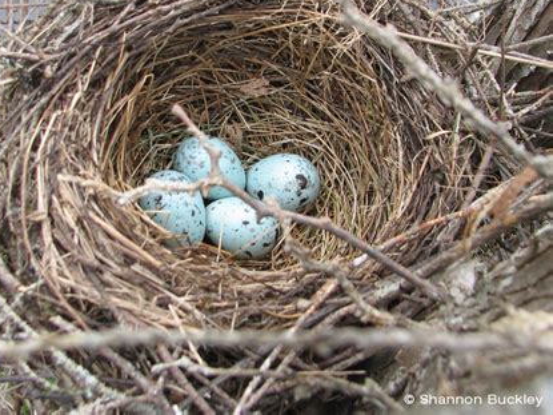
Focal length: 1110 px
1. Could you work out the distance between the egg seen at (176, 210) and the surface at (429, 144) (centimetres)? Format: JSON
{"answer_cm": 7.5}
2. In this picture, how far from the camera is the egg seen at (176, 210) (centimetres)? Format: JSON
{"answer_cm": 32.6}
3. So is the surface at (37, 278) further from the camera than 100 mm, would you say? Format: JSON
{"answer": true}
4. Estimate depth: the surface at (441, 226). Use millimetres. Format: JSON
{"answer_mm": 294}
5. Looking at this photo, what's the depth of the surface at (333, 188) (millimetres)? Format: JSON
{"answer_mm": 354}
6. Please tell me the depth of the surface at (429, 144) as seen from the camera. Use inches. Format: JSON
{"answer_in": 12.3}
